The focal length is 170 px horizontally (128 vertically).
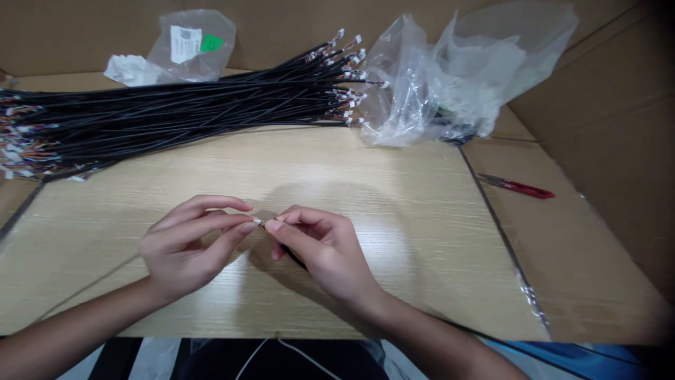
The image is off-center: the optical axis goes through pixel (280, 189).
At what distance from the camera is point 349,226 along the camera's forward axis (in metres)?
0.141

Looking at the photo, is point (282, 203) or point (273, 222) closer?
point (273, 222)

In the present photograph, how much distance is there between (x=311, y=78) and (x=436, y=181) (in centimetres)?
30.5

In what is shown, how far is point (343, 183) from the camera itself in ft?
0.864

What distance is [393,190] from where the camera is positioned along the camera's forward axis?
0.264 metres

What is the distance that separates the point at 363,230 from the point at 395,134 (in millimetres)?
201

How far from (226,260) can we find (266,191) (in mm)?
137

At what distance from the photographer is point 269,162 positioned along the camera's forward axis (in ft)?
0.889

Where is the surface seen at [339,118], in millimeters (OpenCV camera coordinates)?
(112, -179, 318)

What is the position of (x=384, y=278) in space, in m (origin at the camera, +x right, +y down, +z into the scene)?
(0.128, 0.147, 0.207)

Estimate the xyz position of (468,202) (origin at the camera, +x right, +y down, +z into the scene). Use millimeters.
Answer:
(297, 28, 265)

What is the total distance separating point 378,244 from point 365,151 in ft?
0.665

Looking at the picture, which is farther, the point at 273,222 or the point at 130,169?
the point at 130,169

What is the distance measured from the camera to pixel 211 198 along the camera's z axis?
13.8cm

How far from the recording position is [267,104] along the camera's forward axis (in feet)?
0.905

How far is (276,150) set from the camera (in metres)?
0.284

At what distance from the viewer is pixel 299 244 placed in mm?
123

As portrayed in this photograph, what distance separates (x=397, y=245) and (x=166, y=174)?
357mm

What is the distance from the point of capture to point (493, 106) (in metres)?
0.286

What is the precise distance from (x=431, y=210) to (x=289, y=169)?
231mm
